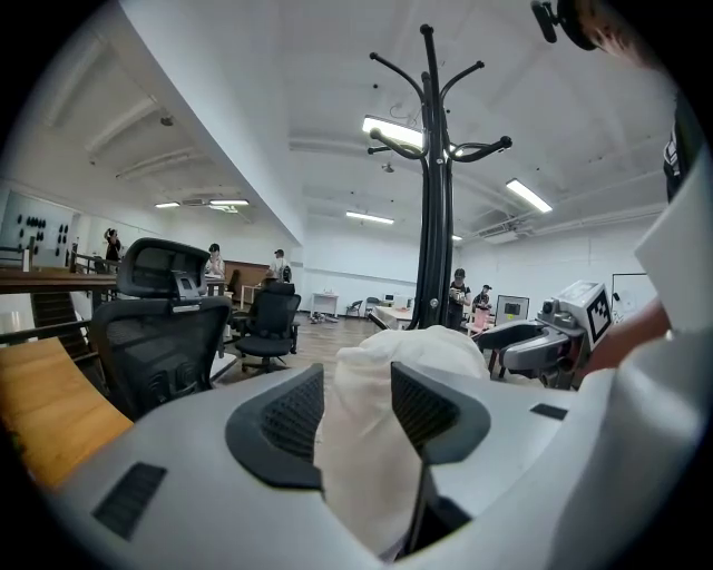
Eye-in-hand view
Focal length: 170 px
How far apart are the spot at <320, 341> and the spot at <252, 275> in real space, point to point?
Around 3.17 m, point to point.
How much distance separates the camera from the spot at <252, 275>?
4.57 m from the camera.
How far does the spot at <286, 205> lie from the point of view of this shot?
Depth: 3.02 m.
